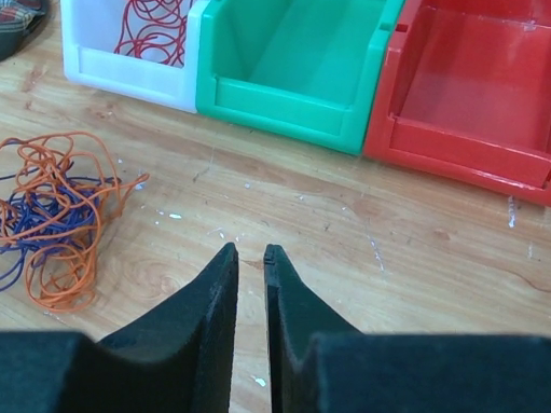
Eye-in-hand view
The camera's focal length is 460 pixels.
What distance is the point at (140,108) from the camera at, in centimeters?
approx. 37.5 centimeters
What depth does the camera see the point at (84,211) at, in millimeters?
approx. 299 millimeters
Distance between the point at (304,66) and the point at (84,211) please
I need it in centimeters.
approx. 19.9 centimeters
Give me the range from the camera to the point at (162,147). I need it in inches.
approx. 13.9 inches
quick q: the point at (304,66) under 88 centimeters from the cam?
yes
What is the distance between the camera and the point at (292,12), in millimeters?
approx. 396 millimeters
